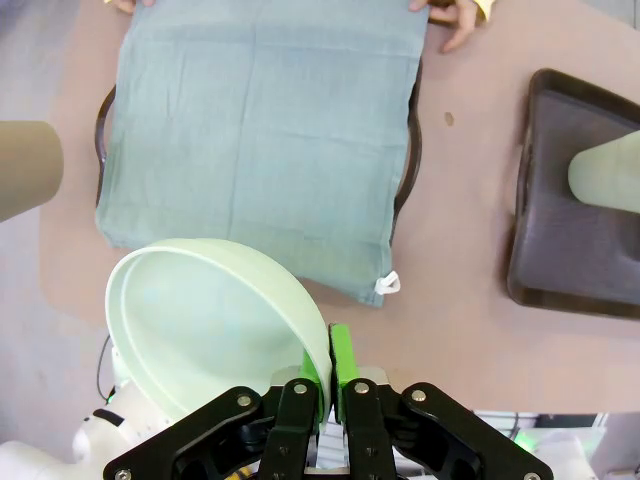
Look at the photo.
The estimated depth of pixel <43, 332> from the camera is 59.7 inches.
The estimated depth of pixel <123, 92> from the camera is 16.4 inches.
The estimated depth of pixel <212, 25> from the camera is 15.4 inches.
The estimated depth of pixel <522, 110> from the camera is 14.8 inches.
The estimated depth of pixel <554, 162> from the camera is 14.7 inches.
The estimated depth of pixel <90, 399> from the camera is 60.5 inches.
